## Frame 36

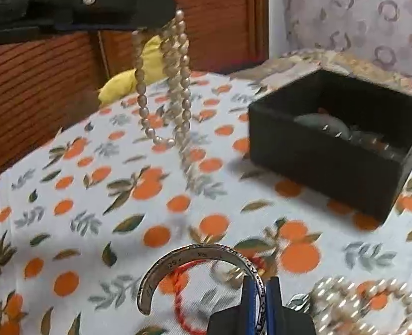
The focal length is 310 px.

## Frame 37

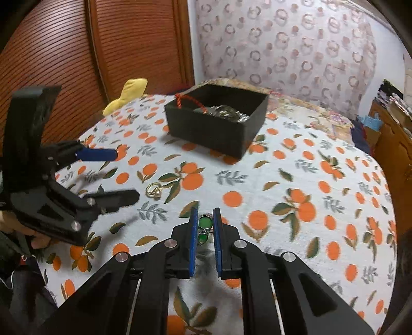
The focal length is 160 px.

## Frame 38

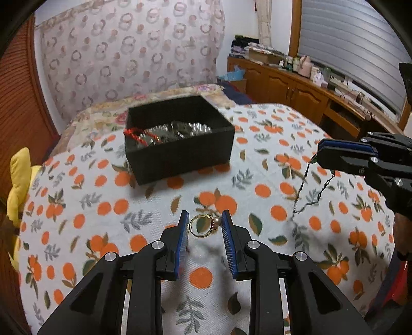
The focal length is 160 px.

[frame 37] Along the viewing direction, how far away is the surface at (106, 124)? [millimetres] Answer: 327
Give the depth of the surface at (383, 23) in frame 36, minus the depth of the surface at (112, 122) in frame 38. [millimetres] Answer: 725
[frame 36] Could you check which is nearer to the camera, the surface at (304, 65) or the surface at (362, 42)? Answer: surface at (304, 65)
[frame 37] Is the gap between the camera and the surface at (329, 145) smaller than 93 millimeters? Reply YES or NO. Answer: NO
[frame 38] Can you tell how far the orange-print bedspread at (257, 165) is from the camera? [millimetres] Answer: 219
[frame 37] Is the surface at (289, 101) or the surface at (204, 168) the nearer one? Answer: surface at (204, 168)
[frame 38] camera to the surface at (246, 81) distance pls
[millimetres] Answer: 1612
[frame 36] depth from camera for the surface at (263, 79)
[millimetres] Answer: 1056
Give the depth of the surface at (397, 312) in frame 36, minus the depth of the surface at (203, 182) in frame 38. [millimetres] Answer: -58
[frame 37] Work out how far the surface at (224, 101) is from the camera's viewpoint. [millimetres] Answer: 290
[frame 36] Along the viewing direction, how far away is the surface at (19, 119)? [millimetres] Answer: 736
